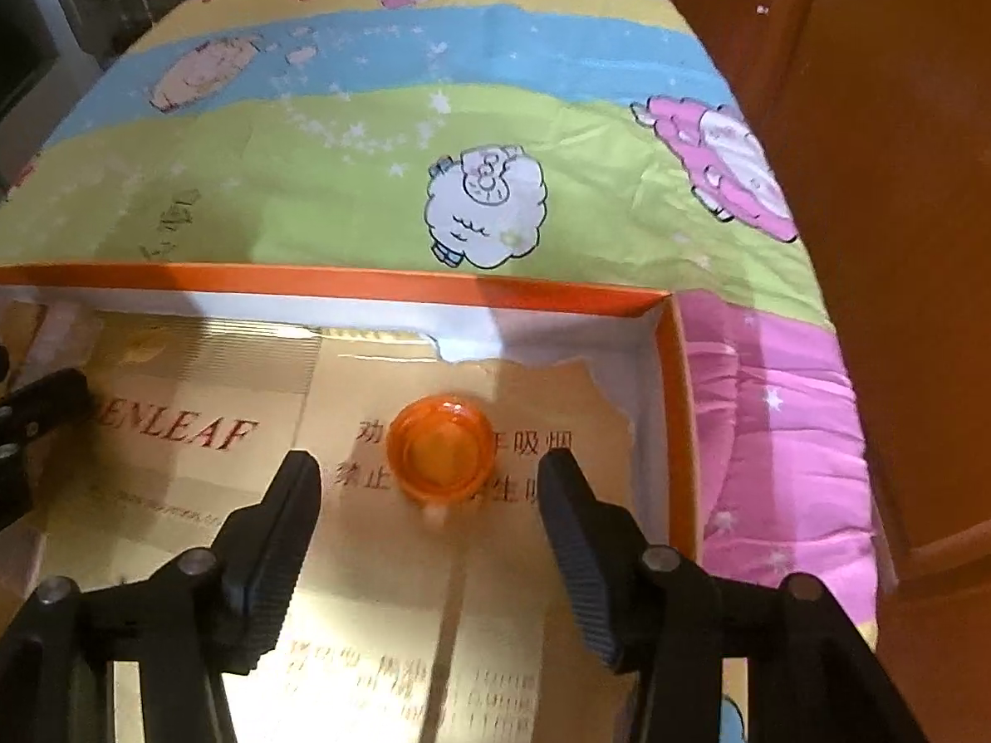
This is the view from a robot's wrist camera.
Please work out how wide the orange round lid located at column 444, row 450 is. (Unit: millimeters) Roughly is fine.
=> Approximately 31 mm
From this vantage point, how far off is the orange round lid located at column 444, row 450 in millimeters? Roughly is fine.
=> Approximately 141 mm
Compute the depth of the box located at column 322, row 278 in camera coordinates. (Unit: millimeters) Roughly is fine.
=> Approximately 152 mm
